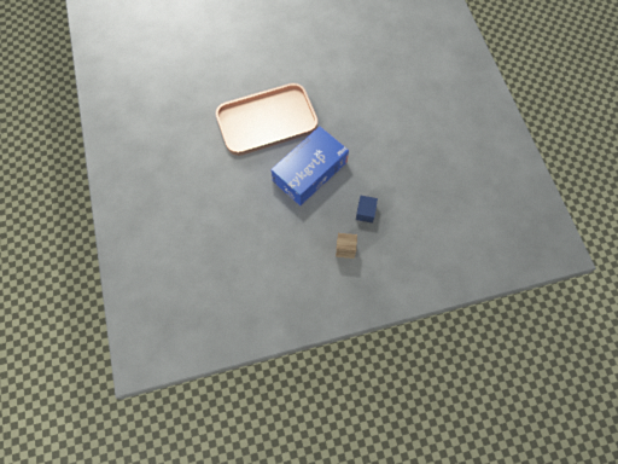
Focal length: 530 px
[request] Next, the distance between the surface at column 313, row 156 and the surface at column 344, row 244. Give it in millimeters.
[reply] 166 millimetres
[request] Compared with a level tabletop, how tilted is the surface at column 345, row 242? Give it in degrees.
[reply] 1 degree
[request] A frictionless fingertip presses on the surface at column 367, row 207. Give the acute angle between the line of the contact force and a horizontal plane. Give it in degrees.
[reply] 90 degrees
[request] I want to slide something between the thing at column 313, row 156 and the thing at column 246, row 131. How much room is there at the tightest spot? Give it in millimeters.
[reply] 18 millimetres
